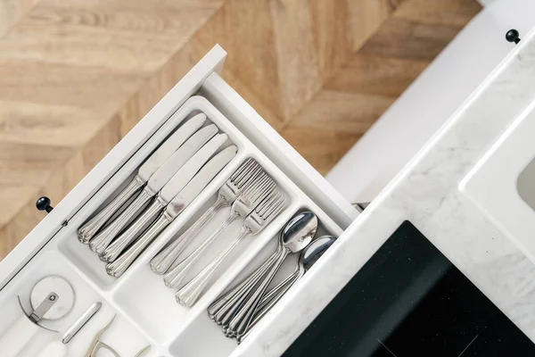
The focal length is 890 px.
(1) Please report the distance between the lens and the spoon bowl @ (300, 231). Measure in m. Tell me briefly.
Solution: The spoon bowl @ (300, 231) lies at roughly 1.123 meters from the camera.
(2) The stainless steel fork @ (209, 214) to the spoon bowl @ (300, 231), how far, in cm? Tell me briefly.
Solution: From the stainless steel fork @ (209, 214) to the spoon bowl @ (300, 231) it is 11.9 centimeters.
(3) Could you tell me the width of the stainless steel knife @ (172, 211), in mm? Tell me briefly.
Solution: From the image, the width of the stainless steel knife @ (172, 211) is estimated at 17 millimeters.
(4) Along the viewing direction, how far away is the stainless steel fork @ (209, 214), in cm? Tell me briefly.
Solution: The stainless steel fork @ (209, 214) has a depth from the camera of 113.7 centimeters.
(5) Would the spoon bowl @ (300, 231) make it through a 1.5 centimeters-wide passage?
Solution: no
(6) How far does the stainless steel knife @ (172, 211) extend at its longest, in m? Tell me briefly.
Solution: The physical length of the stainless steel knife @ (172, 211) comes to roughly 0.226 meters.
